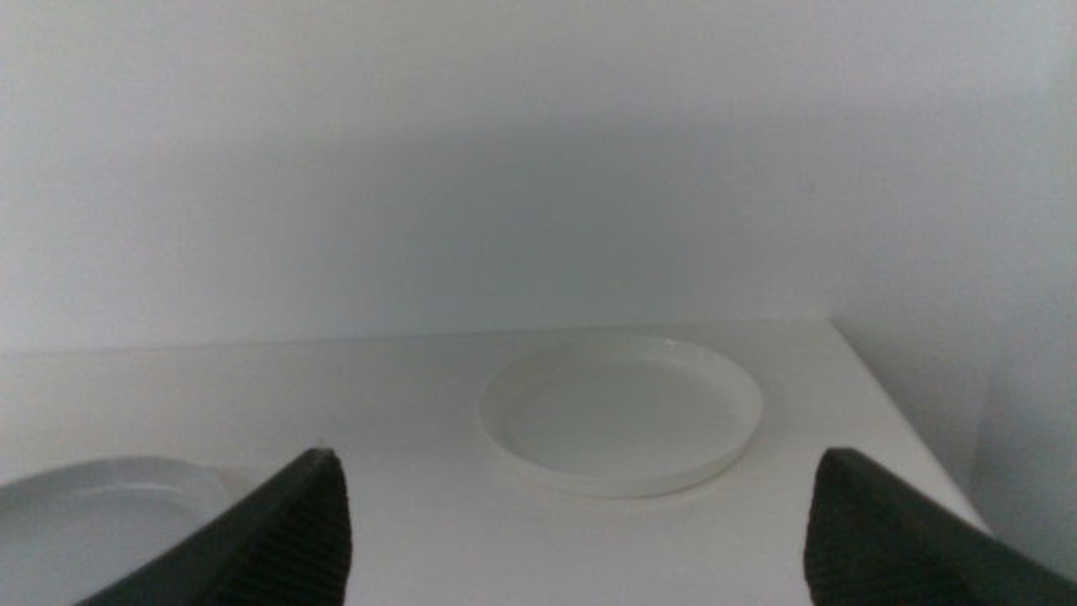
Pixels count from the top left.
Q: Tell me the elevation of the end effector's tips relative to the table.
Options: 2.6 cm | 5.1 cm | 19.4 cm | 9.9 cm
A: 19.4 cm
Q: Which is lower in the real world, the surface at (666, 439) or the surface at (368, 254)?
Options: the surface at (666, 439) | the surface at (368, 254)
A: the surface at (666, 439)
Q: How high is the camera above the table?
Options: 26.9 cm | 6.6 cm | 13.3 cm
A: 26.9 cm
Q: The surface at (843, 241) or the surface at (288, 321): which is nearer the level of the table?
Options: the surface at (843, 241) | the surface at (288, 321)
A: the surface at (288, 321)
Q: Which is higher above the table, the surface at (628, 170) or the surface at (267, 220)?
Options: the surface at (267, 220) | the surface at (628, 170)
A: the surface at (628, 170)
